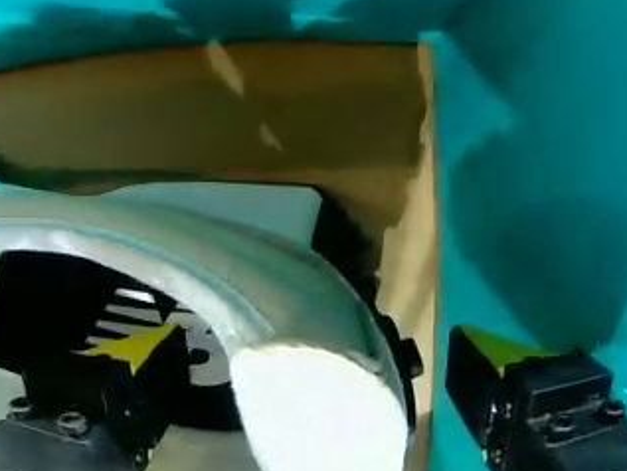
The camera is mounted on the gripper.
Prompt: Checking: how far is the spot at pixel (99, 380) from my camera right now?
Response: 72 mm

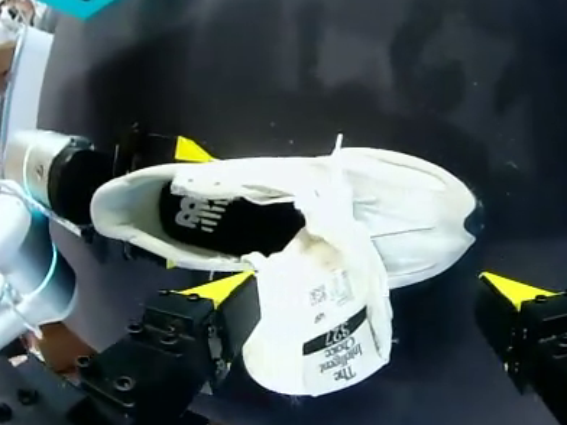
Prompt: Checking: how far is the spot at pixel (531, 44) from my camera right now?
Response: 161 mm

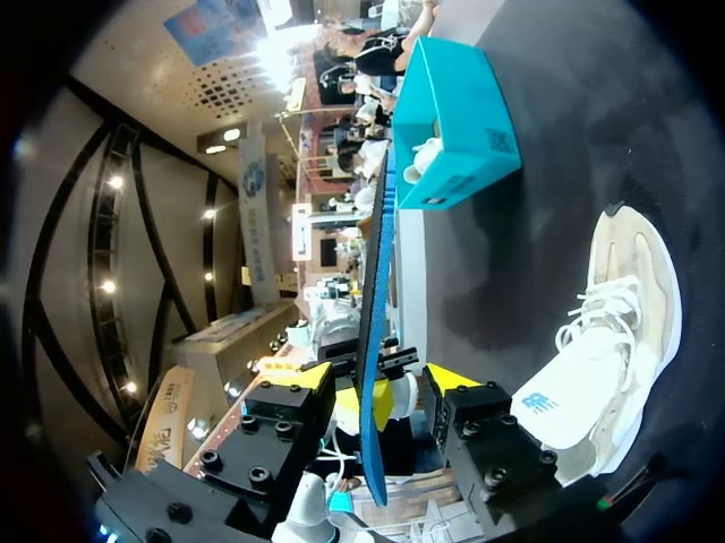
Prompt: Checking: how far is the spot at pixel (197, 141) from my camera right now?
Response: 4575 mm

